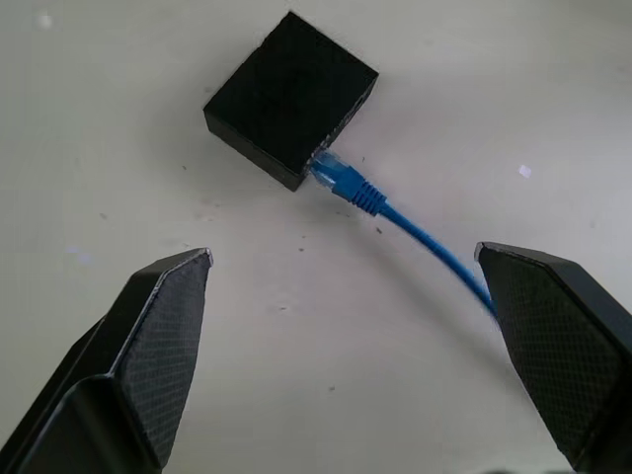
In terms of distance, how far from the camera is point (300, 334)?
14.8cm

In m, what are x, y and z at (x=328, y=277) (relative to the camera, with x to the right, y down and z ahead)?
(0.007, 0.016, 0.155)

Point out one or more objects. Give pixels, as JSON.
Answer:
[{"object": "blue Ethernet cable", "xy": [416, 227]}]

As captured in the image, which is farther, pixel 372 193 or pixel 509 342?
pixel 372 193

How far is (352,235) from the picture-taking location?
0.158 meters

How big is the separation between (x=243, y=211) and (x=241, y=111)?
0.127ft

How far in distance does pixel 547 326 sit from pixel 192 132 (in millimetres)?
141

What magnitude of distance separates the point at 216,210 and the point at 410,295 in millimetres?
84

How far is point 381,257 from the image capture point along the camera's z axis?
6.20 inches

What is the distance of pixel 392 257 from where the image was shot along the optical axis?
15.8 centimetres

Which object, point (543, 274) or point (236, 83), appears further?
point (236, 83)

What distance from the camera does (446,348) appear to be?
150 millimetres

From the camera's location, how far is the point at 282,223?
15.7 centimetres

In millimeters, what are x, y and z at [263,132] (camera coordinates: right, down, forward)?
(-18, -39, 146)

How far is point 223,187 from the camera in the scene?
0.516 feet

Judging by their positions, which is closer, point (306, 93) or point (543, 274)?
point (543, 274)

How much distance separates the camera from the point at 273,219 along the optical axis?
0.157 m
